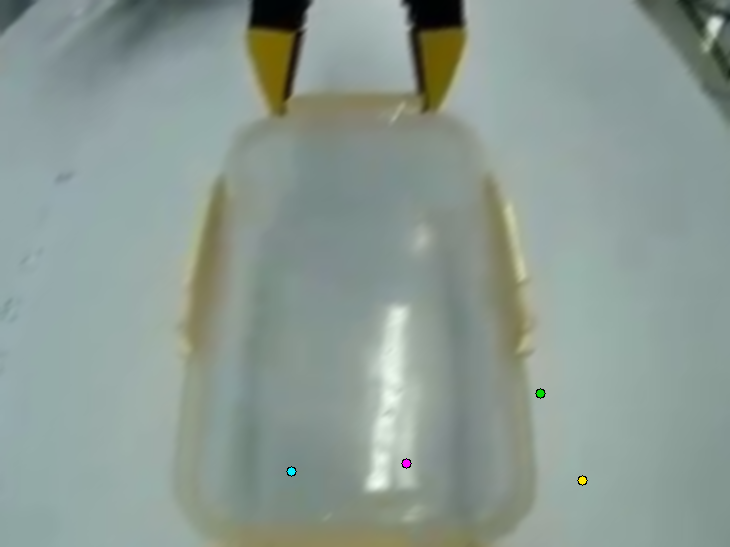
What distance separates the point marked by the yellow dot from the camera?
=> roughly 18.5 cm
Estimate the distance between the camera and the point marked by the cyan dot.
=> roughly 19.2 cm
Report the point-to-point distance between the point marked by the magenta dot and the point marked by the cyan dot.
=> roughly 5.4 cm
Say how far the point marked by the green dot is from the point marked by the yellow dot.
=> roughly 5.0 cm
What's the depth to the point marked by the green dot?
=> roughly 20.9 cm
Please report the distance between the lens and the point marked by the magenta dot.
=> roughly 19.2 cm
